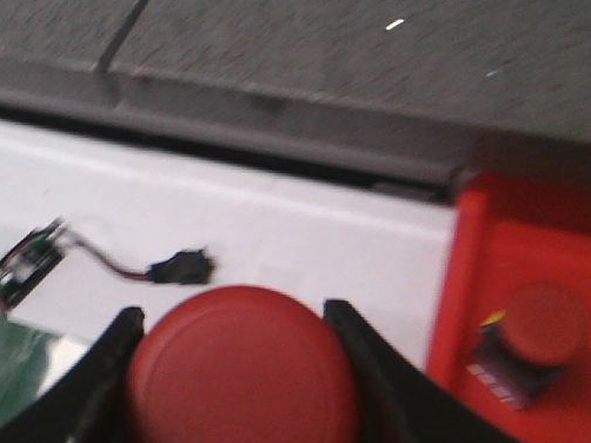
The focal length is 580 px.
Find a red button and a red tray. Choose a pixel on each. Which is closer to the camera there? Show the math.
Red button: pixel (243, 391), depth ≈ 8.4 cm
Red tray: pixel (523, 232), depth ≈ 35.8 cm
Comparison: 8.4 < 35.8
Closer: red button
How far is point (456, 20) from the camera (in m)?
0.34
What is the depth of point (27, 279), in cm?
38.8
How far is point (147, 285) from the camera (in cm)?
38.2
